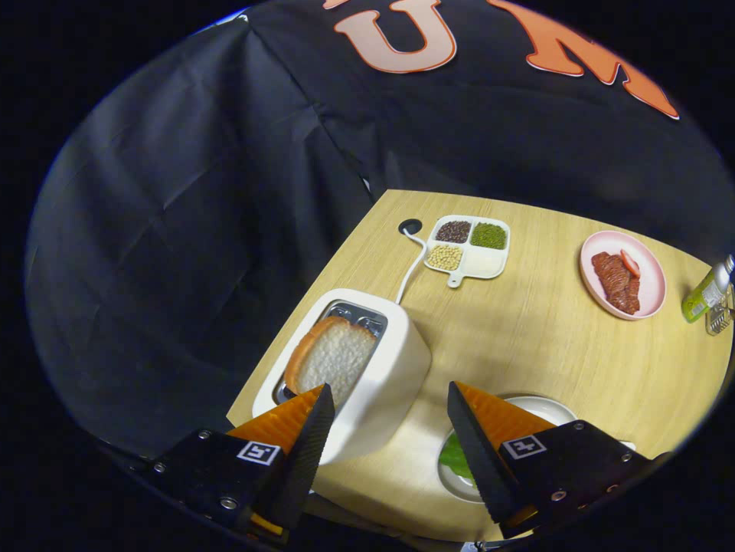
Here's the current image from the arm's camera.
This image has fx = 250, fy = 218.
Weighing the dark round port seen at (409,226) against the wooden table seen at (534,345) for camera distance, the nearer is the wooden table.
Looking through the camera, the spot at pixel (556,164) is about 40.7 centimeters away.
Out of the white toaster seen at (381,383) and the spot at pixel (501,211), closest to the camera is the white toaster seen at (381,383).
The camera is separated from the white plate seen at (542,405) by 21.9 centimeters.
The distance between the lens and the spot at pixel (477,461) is 6.4 centimeters.
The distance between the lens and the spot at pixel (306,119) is 67.8 centimeters.
